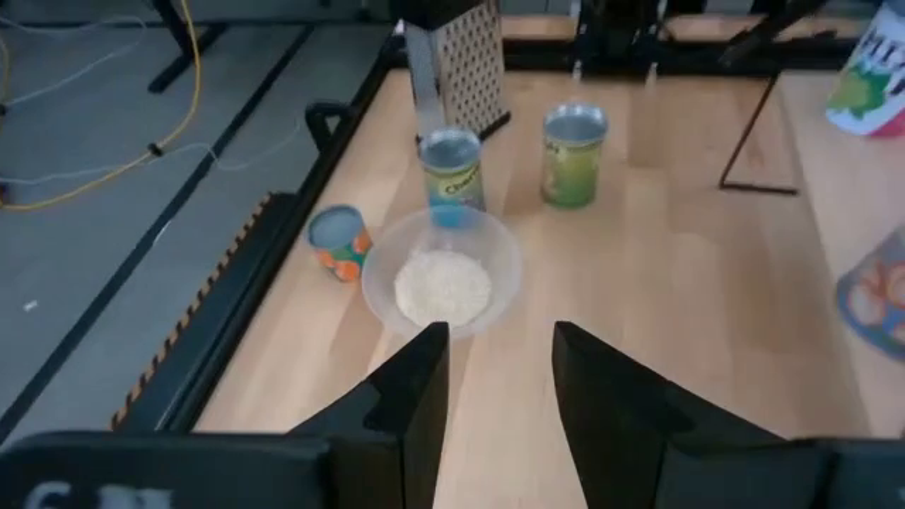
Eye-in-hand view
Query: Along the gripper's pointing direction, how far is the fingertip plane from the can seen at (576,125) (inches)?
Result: 16.2 inches.
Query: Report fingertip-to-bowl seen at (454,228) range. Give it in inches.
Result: 15.5 inches.
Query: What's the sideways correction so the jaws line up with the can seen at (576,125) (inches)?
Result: Right by 4.6 inches.
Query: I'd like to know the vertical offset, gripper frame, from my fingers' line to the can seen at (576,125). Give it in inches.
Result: Up by 0.9 inches.
